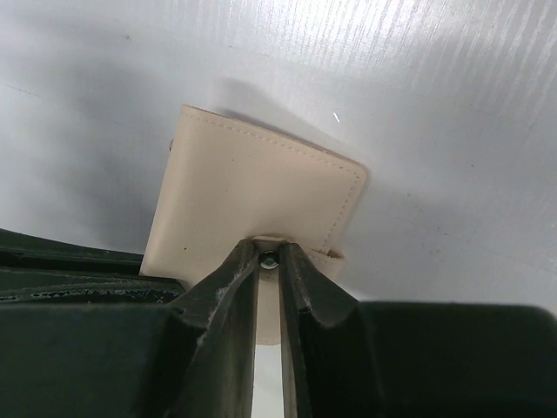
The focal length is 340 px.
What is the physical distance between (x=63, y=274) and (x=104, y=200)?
66 millimetres

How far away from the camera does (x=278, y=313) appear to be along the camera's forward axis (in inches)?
6.43

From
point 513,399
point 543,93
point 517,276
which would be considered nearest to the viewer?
point 513,399

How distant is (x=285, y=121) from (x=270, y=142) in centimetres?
1.6

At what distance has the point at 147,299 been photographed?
0.433 ft

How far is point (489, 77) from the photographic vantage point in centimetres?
11.3

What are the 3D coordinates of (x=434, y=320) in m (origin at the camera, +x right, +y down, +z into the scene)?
(0.015, 0.011, 0.033)

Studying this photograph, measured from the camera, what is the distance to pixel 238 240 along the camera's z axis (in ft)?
0.464

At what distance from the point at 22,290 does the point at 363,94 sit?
0.438 ft

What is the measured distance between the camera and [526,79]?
11.0 cm

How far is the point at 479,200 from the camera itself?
0.129 m

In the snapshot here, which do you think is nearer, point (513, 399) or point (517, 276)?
point (513, 399)

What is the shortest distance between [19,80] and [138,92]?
0.227 ft

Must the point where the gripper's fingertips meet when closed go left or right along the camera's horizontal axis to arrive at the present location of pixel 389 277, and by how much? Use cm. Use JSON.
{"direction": "right", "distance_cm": 5.1}

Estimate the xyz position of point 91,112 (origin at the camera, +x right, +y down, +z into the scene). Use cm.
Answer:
(-8.9, -4.6, 16.1)

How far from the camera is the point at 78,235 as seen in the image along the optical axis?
19.6 cm

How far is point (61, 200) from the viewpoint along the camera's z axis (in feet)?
0.621

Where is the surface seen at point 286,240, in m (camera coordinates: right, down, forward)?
(0.003, 0.013, 0.144)

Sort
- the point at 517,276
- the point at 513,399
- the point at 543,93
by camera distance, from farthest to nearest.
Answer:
the point at 517,276, the point at 543,93, the point at 513,399

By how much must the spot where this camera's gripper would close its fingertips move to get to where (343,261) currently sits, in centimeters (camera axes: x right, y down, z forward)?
(3.1, 0.5, 0.3)

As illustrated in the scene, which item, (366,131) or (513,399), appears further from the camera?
(366,131)

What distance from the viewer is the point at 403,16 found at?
113mm

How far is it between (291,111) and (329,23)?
0.109 feet

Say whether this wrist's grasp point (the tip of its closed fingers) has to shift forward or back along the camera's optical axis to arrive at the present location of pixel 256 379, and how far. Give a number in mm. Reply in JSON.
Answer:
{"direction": "forward", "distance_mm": 53}

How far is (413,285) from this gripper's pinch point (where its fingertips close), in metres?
0.063

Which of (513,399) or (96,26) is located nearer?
(513,399)

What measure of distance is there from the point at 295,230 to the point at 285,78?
0.060 m
